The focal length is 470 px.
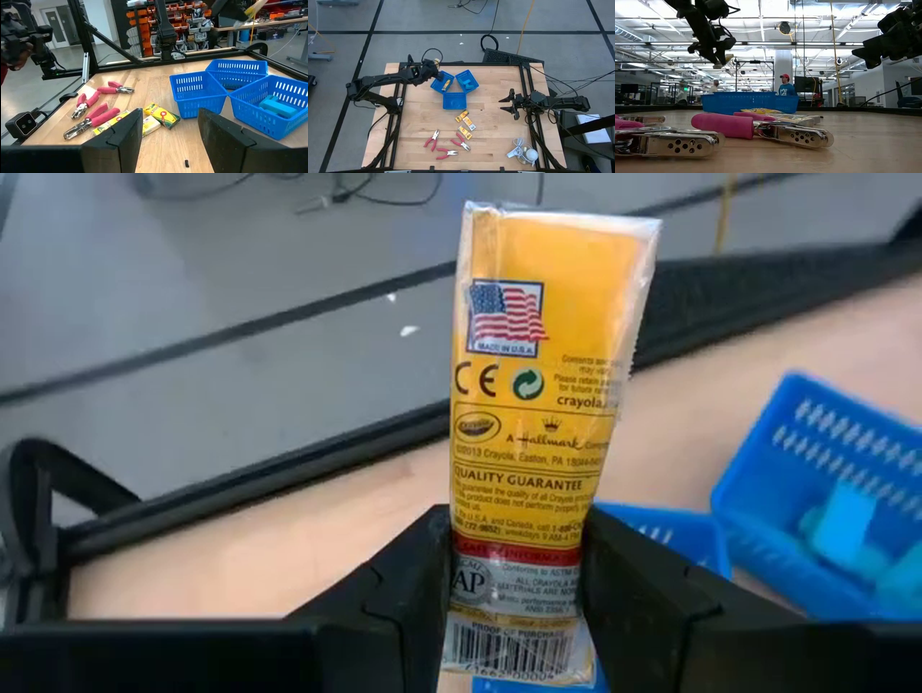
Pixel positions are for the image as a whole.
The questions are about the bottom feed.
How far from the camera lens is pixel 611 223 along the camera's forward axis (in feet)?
0.26

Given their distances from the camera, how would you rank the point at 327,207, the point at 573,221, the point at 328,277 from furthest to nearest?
the point at 327,207, the point at 328,277, the point at 573,221

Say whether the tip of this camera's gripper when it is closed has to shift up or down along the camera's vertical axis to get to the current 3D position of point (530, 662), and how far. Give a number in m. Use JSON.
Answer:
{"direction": "down", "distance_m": 0.028}

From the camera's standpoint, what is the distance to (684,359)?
0.36m

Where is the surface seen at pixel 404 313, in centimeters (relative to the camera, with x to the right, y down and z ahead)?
(-21.7, -44.8, 166.8)

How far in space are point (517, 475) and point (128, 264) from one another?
2.43 m

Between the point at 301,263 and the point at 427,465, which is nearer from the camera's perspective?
the point at 427,465

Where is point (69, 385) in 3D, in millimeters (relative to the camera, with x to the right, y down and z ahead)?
(-1354, -183, 1583)

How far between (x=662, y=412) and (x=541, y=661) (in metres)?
0.28

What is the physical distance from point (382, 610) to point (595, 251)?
0.07m

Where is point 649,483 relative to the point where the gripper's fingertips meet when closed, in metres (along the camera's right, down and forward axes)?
(0.111, 0.009, 0.197)

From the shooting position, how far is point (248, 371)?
5.132 feet

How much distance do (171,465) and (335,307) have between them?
76.9 centimetres

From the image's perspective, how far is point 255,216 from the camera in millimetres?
2045

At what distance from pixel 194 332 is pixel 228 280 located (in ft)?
0.92

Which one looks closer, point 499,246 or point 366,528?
point 499,246

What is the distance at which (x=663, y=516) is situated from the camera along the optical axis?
0.780 ft

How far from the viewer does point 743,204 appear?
1.89 meters

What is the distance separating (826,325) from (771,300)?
0.05 m

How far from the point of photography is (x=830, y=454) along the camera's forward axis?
29.1 centimetres

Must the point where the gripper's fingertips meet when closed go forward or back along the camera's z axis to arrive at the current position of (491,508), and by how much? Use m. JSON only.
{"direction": "back", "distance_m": 0.020}

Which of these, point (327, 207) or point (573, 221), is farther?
point (327, 207)

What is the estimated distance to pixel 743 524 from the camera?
0.23m

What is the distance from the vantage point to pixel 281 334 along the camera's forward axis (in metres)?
1.65

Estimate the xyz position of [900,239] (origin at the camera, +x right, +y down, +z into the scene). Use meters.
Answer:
(0.385, -0.177, 0.409)

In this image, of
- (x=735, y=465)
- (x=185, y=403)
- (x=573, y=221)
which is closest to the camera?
(x=573, y=221)

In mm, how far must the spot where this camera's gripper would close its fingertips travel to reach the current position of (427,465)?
216
